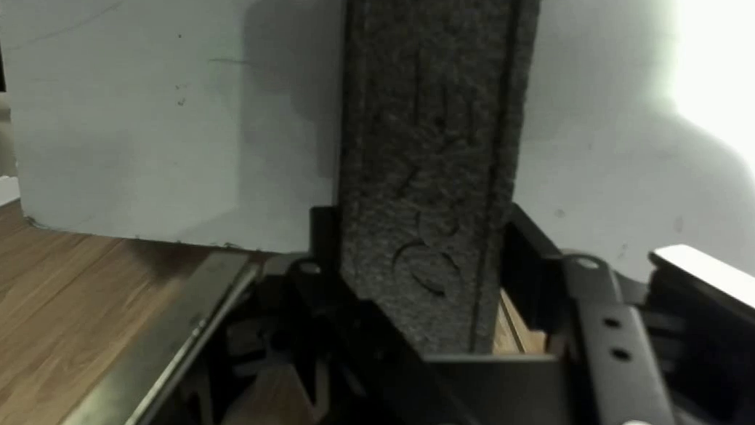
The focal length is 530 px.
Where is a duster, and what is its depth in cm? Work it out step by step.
Location: (434, 104)
Edge pixels: (340, 147), (518, 153)
Span in the image = sqrt((518 - 340)^2 + (153 - 147)^2) = 178 px
Real span: about 5.0 cm
Distance = focal length * real span / span in the image = 530 * 5.0 / 178 = 14.9 cm
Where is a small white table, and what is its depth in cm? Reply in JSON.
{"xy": [115, 140], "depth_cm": 20.7}
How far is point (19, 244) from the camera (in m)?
0.95
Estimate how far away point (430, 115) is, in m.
0.15
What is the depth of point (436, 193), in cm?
15.6
